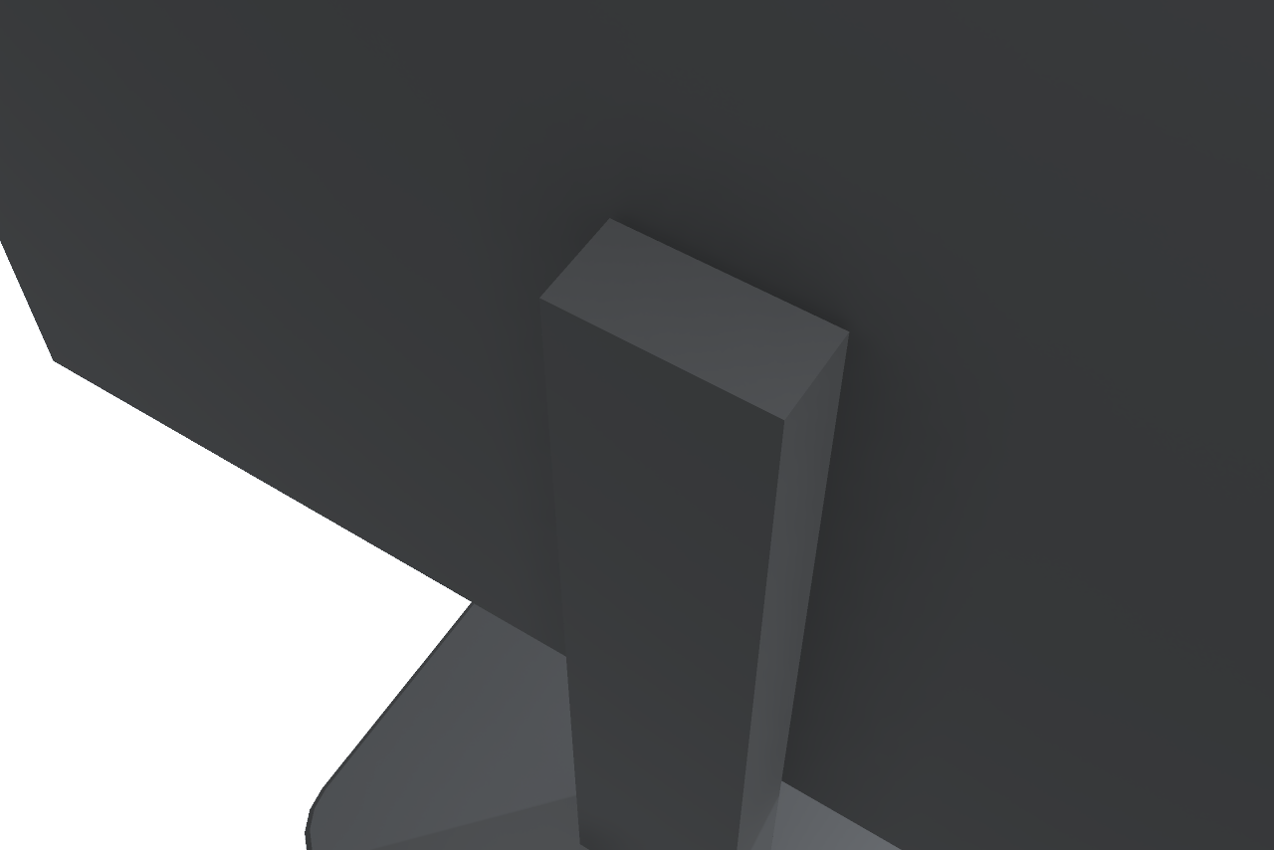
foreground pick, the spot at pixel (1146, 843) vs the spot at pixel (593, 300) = spot at pixel (593, 300)
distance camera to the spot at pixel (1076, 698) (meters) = 0.384
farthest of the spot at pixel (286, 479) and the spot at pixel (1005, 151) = spot at pixel (286, 479)
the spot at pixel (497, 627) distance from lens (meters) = 0.605
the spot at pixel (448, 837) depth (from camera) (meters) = 0.560
